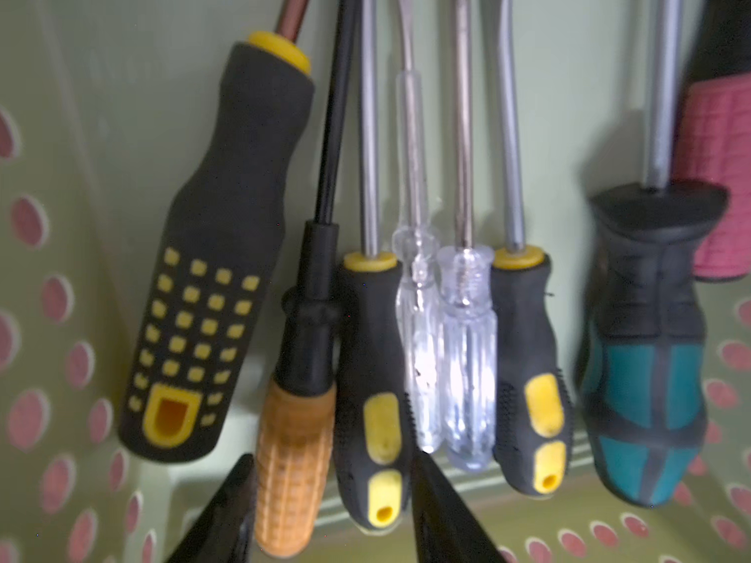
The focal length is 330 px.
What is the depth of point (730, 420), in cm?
11.7
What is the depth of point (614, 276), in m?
0.10
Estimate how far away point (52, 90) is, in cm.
7.3
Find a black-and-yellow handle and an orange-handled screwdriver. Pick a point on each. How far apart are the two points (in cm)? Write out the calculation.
Black-and-yellow handle: pixel (376, 432), depth ≈ 9.4 cm
Orange-handled screwdriver: pixel (290, 462), depth ≈ 9.2 cm
Offset in the image plane ≈ 2.5 cm
Depth offset = 9.4 - 9.2 = 0.2 cm
Total distance = √(offset in the image plane² + depth offset²) = √(2.5² + 0.2²) = 2.5 cm
